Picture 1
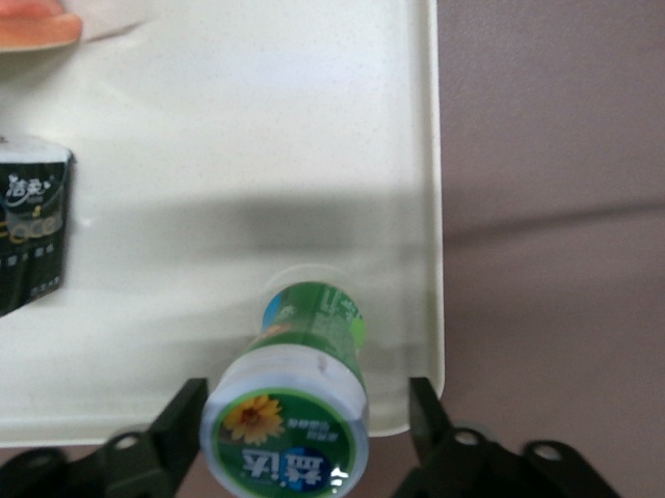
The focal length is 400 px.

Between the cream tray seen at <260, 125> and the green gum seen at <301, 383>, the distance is 11.5 cm.
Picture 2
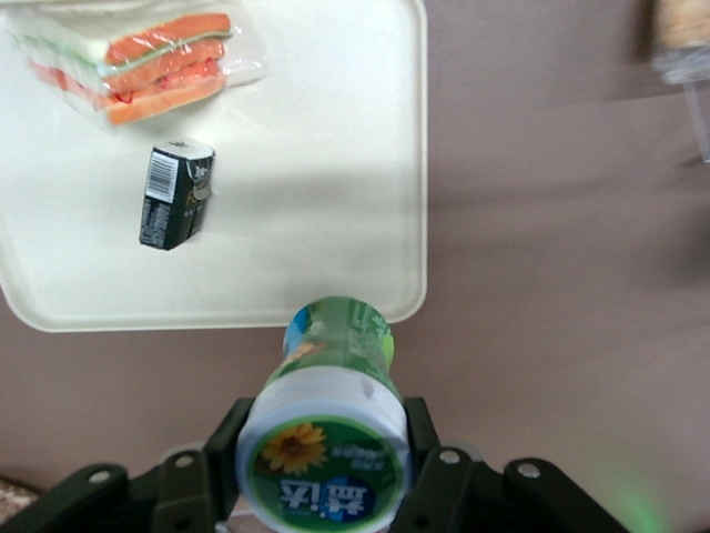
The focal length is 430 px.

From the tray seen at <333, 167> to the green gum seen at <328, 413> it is 25.5 cm.
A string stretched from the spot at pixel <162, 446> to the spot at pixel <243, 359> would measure 15.5 cm.
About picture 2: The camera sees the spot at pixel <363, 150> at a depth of 33.6 cm.
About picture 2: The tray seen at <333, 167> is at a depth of 34.2 cm.
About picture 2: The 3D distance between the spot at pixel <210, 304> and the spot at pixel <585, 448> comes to 40.6 cm.
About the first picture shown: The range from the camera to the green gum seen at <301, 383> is 11.8 cm.
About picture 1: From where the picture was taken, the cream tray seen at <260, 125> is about 17.8 cm away.
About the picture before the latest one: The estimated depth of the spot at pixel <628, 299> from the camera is 19.1 cm.
